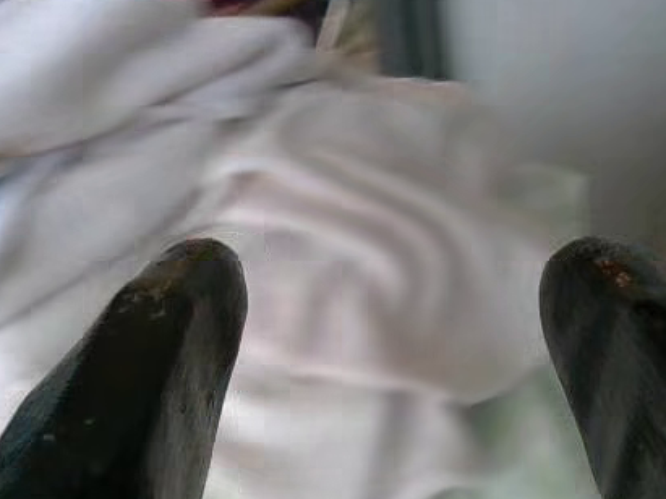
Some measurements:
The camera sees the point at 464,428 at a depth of 0.222 m.
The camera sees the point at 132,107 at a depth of 0.206 m.
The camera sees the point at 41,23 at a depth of 0.195 m.
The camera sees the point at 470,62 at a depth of 0.805 m.
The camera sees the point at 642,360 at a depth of 0.072 m.
